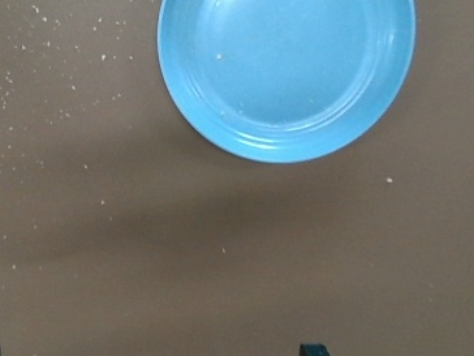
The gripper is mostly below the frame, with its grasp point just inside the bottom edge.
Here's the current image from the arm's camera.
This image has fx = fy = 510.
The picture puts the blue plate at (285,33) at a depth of 40.7 cm.
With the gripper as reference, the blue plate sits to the right.
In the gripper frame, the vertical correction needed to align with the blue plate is 14.5 cm up.
